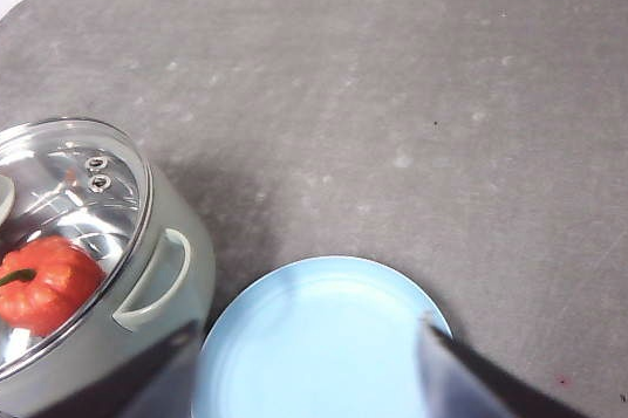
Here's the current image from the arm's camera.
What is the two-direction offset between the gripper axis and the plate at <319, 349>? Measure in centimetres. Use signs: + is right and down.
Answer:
[0.8, 16.6]
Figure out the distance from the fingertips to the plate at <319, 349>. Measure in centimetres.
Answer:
29.3
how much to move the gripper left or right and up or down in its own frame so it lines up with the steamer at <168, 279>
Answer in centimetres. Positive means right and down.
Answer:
[-9.9, 9.3]
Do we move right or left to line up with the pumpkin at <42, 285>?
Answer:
left
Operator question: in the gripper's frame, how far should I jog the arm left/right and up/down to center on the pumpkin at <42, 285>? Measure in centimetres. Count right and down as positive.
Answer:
[-19.7, 10.7]
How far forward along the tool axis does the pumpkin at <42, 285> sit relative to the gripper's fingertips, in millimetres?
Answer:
237
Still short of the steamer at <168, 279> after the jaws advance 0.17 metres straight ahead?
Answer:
Yes.
